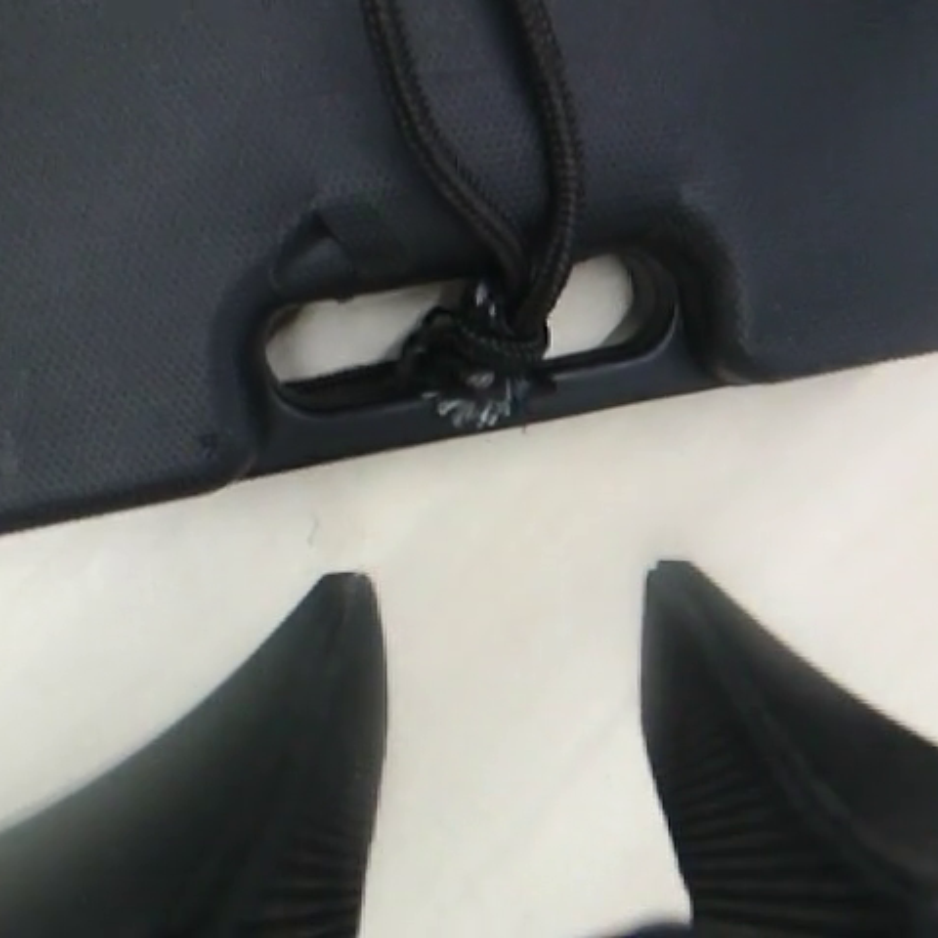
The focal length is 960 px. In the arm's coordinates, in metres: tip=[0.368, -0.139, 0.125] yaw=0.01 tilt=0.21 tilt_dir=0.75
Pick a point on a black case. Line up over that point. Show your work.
Black case: pixel (126, 176)
Going straight down, the gripper lands at: (425, 426)
Gap right in the picture ≈ -0.062 m
Gap up in the picture ≈ 0.064 m
Picture right, in the arm's axes = (cos(yaw), sin(yaw)) = (cos(0.01), sin(0.01)) = (1.000, 0.010)
Picture up, in the arm's axes = (-sin(yaw), cos(yaw)) = (-0.010, 1.000)
Move = gap right * picture right + gap up * picture up = -0.062 * (1.000, 0.010) + 0.064 * (-0.010, 1.000) = (-0.063, 0.063) m
New position = tip + move = (0.368, -0.139) + (-0.063, 0.063) = (0.305, -0.076) m
Distance to move = sqrt((-0.063)^2 + 0.063^2) = 0.089 m
Lined up before the move (within 0.02 m)? 0.089 >= 0.02, so no
